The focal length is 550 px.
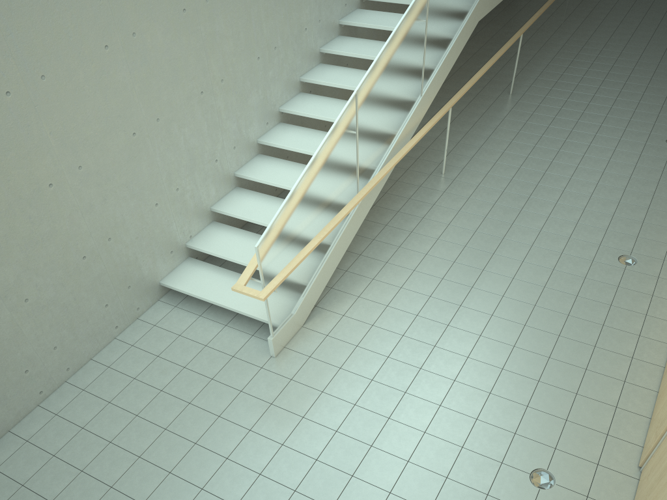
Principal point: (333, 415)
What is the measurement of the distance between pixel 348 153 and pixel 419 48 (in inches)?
61.5

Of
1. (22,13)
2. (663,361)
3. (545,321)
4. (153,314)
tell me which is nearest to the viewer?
(22,13)

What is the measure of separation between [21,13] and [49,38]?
0.23 m

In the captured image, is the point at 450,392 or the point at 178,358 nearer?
the point at 450,392

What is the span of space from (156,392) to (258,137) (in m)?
3.29

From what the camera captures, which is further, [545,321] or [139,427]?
[545,321]

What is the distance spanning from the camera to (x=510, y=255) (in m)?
5.96

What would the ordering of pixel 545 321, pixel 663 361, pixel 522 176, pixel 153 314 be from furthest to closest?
pixel 522 176 → pixel 153 314 → pixel 545 321 → pixel 663 361

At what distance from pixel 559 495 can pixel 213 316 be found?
11.8ft

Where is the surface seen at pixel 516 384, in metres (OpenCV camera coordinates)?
(1.58, -0.27, 4.79)

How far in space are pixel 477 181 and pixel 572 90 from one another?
3220 millimetres

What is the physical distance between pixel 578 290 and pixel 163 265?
13.8 feet

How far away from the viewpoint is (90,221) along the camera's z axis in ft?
15.4

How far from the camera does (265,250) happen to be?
440 cm

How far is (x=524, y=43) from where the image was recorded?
9.90 m

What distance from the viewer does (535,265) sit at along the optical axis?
230 inches

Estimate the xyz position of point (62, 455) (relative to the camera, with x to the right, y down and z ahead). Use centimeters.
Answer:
(-222, 33, 454)

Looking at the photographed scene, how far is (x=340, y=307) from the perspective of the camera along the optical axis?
5.55 metres

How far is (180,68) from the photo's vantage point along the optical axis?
4.95m

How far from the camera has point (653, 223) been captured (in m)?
6.21

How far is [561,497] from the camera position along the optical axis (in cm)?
408

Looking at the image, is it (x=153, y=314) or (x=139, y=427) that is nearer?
(x=139, y=427)

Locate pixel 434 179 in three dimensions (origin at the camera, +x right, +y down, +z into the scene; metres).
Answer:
(1.28, -3.01, 7.05)
